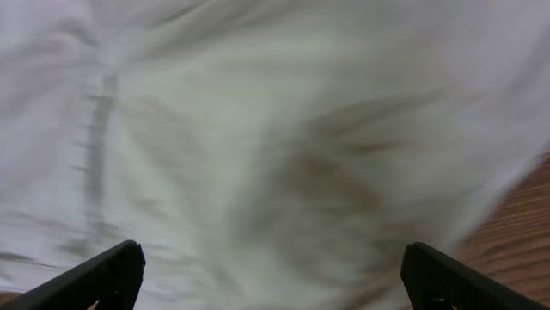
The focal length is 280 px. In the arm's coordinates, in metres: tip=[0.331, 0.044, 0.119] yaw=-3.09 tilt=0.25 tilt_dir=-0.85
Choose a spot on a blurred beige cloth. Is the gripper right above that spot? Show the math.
Blurred beige cloth: pixel (275, 129)
Where the gripper would land: (299, 161)
Gap right in the image ~ -0.019 m
Gap up in the image ~ 0.024 m
Image right, in the arm's axes = (cos(yaw), sin(yaw)) = (cos(-3.09), sin(-3.09)) = (-0.999, -0.052)
Image up, in the arm's axes = (-sin(yaw), cos(yaw)) = (0.052, -0.999)
Move = gap right * image right + gap up * image up = -0.019 * (-0.999, -0.052) + 0.024 * (0.052, -0.999) = (0.020, -0.023) m
New position = tip + move = (0.331, 0.044) + (0.020, -0.023) = (0.351, 0.021) m
Length of the move = sqrt(0.020**2 + (-0.023)**2) = 0.030 m
Lined up (within 0.02 m)? 0.030 >= 0.02, so no
